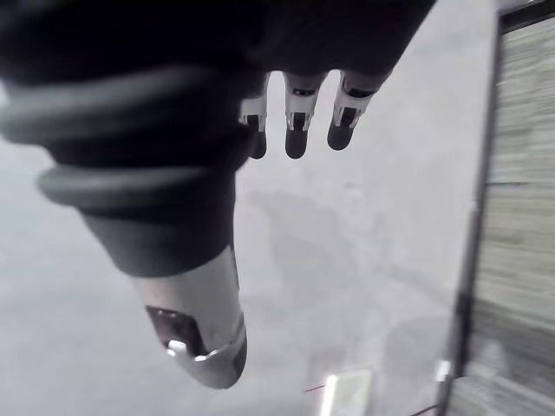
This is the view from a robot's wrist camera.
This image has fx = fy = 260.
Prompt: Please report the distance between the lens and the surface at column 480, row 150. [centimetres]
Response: Approximately 61.4 centimetres.

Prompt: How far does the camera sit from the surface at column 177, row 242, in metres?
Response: 0.056 metres or so.

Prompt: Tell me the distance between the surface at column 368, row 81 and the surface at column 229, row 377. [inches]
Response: My estimate is 4.3 inches.

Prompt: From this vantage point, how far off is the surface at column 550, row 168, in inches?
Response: 20.1 inches from the camera.

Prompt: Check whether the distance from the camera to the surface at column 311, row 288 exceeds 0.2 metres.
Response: yes

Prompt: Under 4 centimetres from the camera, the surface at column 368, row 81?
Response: no

